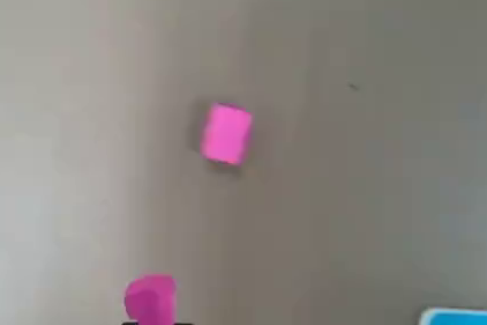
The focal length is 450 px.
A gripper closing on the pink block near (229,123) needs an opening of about 27 mm.
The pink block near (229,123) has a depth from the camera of 269 mm.
